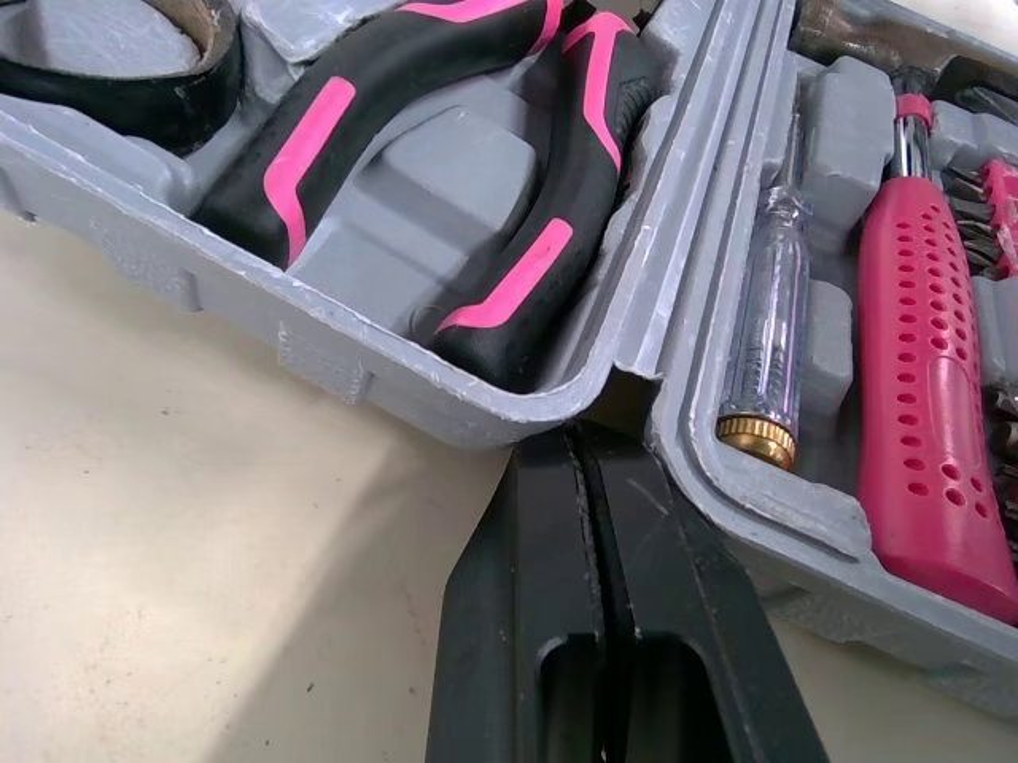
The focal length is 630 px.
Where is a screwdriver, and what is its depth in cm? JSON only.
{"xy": [928, 501], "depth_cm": 8.6}
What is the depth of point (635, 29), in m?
0.137
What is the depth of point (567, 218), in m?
0.094
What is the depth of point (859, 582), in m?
0.075
